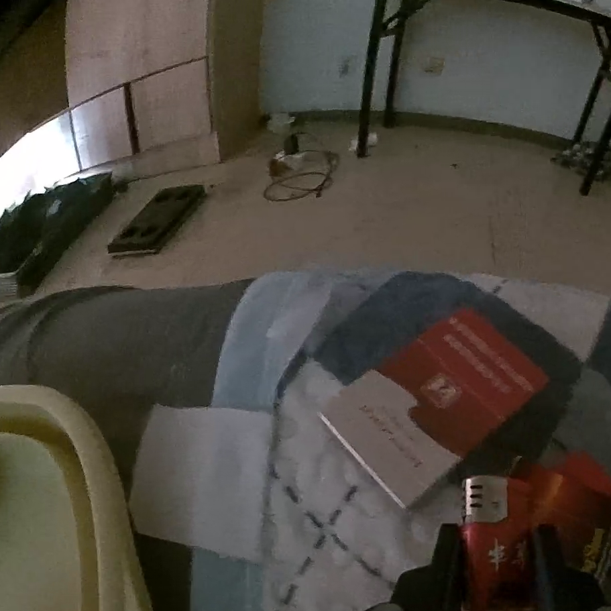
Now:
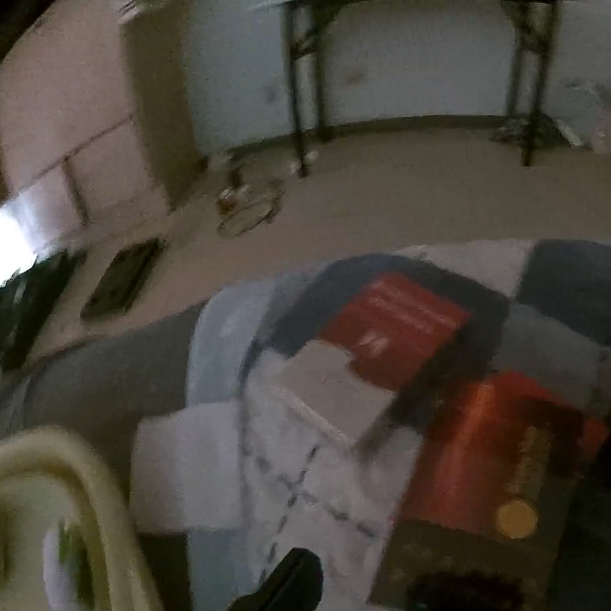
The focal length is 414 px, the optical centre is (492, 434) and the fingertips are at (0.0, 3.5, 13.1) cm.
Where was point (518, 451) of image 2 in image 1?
[584, 554]
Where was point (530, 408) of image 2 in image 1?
[599, 507]
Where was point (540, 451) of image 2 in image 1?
[604, 555]
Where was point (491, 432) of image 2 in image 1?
[560, 529]
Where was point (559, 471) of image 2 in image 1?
out of view
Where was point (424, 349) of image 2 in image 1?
[496, 411]
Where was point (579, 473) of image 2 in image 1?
out of view
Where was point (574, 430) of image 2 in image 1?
out of view
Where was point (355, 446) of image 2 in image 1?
[406, 507]
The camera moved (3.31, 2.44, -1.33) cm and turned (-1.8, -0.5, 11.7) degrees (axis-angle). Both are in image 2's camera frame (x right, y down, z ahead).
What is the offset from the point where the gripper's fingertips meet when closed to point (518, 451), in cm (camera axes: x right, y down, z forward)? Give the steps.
Match in image 1: (584, 554)
Lens distortion: small
Without the rotation = (584, 554) rotated by (1.8, 0.5, -11.7) degrees = (608, 519)
Shift in x = 608 - 518 = 90 px
Pixels from centre = 608 - 492 = 116 px
Depth = (focal length * move right - pixels from centre * move ahead) / shift = (414 * 3.31 - 116 * (-1.33)) / 90 = (1370.34 - (-154.28)) / 90 = 1524.62 / 90 = 16.9 cm
Right of the camera = (x - centre x) * depth / focal length = (518 - 492) * 16.9 / 414 = 1.1 cm
Down from the camera = (y - centre y) * depth / focal length = (451 - 434) * 16.9 / 414 = 0.7 cm
From the fingertips = (right, down, depth) - fingertips = (1.1, 0.7, 16.9) - (0.0, 3.5, 13.1) = (1.1, -2.8, 3.8) cm
Is that point where the fingertips would close? no
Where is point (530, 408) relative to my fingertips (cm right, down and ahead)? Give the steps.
Match in image 1: (599, 507)
Lens distortion: small
Without the rotation = (599, 507) rotated by (1.8, 0.5, -11.7) degrees = (614, 470)
Shift in x = 614 - 530 = 84 px
Pixels from centre = 614 - 492 = 122 px
Depth = (focal length * move right - pixels from centre * move ahead) / shift = (414 * 3.31 - 122 * (-1.33)) / 84 = (1370.34 - (-162.26)) / 84 = 1532.6 / 84 = 18.2 cm
Right of the camera = (x - centre x) * depth / focal length = (530 - 492) * 18.2 / 414 = 1.7 cm
Down from the camera = (y - centre y) * depth / focal length = (408 - 434) * 18.2 / 414 = -1.1 cm
From the fingertips = (right, down, depth) - fingertips = (1.7, -1.1, 18.2) - (0.0, 3.5, 13.1) = (1.7, -4.6, 5.1) cm
Is that point where the fingertips would close? no
